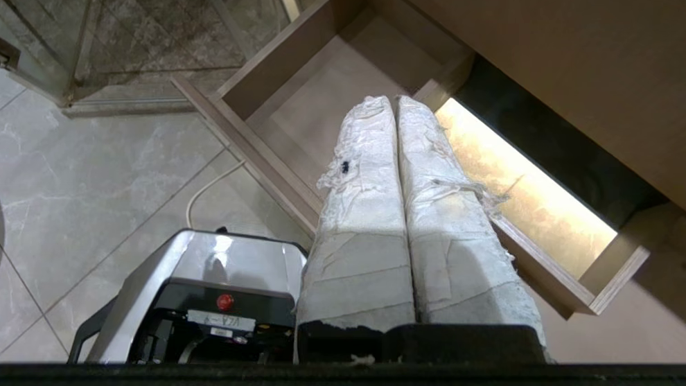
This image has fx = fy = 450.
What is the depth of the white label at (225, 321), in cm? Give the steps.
Physical size ≈ 13.0 cm
Edge pixels: (187, 316), (254, 325)
Apparent size = √((254 - 187)² + (325 - 316)²) = 68 px
Distance from the camera = focal length × physical size / apparent size = 450 × 13.0 / 68 = 86.0 cm
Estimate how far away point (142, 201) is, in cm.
116.6
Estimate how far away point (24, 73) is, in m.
1.079
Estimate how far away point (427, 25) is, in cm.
81.3
